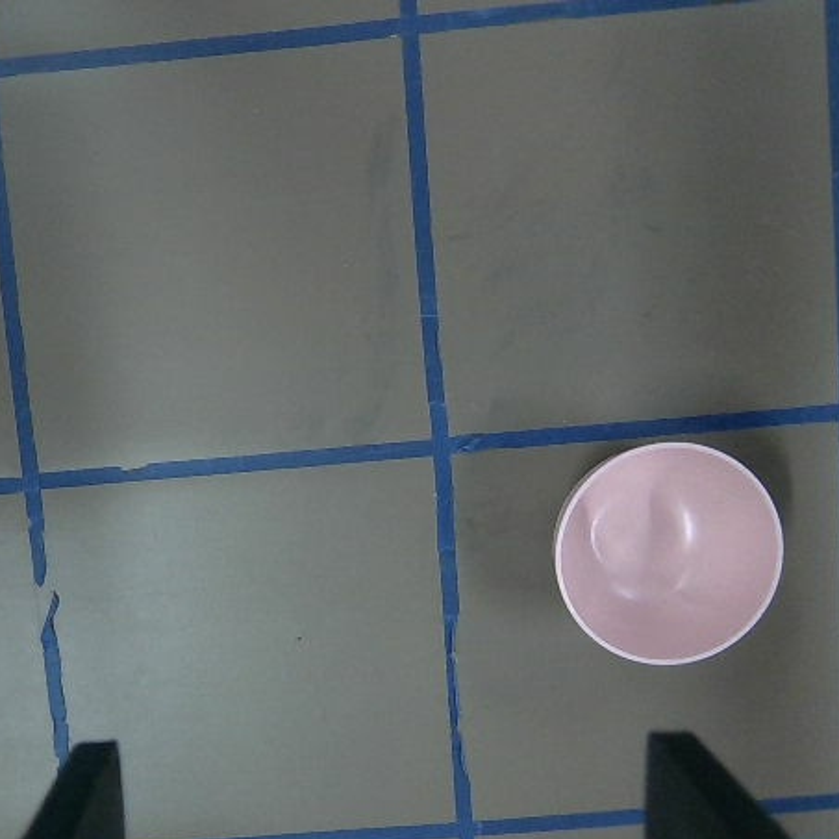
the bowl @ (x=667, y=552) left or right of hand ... right
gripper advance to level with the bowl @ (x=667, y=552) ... 0.343 m
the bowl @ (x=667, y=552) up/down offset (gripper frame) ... down by 0.040 m
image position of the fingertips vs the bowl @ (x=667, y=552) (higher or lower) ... lower
